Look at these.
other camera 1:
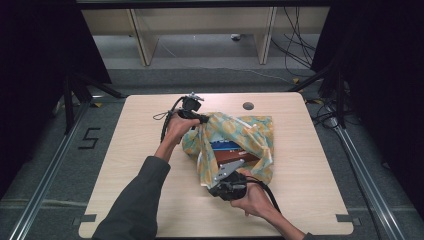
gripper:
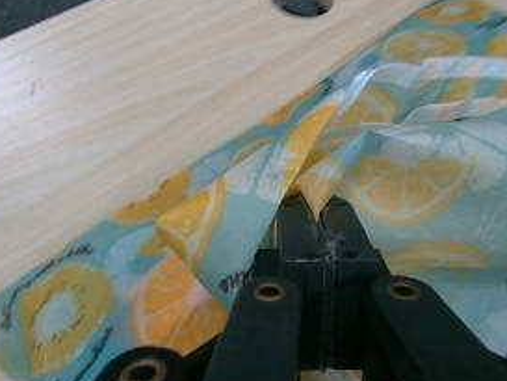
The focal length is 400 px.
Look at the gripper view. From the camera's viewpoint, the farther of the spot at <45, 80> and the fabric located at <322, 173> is the spot at <45, 80>.
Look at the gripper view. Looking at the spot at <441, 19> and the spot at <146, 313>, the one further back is the spot at <441, 19>.
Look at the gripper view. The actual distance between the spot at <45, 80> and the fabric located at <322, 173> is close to 21.5 cm.
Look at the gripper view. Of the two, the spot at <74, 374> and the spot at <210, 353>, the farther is the spot at <74, 374>.
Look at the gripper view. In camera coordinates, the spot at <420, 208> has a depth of 13.7 cm.
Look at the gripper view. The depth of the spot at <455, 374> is 4.9 cm.
